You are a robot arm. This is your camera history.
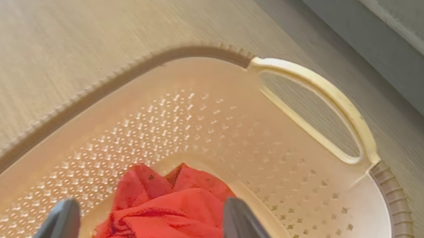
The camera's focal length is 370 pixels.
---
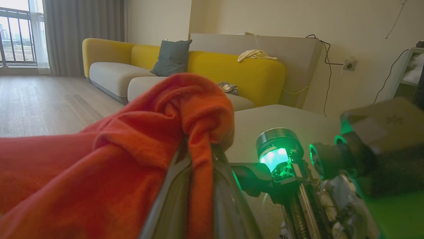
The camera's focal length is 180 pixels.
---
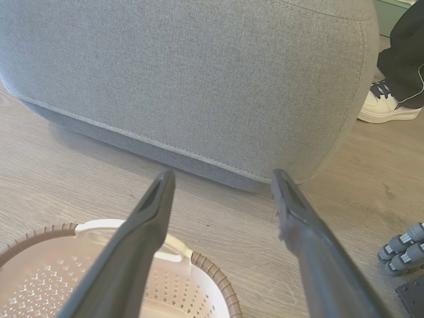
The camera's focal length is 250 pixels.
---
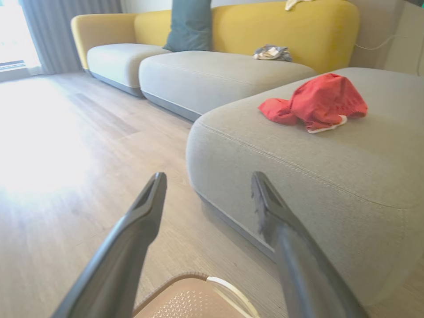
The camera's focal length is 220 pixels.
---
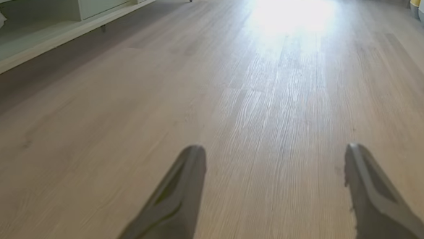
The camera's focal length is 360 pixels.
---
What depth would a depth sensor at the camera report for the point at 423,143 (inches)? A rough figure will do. Its depth is about 41 inches.
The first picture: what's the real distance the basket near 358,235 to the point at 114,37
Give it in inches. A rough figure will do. ~15 inches
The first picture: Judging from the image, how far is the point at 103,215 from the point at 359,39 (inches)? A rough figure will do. Approximately 13 inches.
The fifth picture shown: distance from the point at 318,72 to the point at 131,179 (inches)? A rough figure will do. Looks like 38 inches.
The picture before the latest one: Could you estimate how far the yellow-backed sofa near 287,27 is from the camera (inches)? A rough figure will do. About 48 inches.
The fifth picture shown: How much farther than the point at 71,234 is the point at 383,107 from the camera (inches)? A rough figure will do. Roughly 18 inches.
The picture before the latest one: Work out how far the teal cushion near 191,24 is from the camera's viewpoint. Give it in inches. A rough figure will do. Roughly 63 inches.
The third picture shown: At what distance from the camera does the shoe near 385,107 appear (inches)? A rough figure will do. That's 27 inches.
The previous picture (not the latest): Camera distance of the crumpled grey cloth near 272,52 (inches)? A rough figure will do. Approximately 46 inches.
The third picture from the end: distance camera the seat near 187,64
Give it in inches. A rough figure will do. The seat near 187,64 sits about 11 inches away.
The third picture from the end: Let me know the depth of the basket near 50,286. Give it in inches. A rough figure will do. Its depth is about 11 inches.
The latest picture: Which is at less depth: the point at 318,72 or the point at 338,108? The point at 338,108 sits closer.
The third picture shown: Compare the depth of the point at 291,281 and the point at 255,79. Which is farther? Farther: the point at 291,281
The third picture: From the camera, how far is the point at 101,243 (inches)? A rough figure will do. 10 inches, roughly.
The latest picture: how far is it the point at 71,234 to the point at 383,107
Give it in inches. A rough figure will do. Around 42 inches.
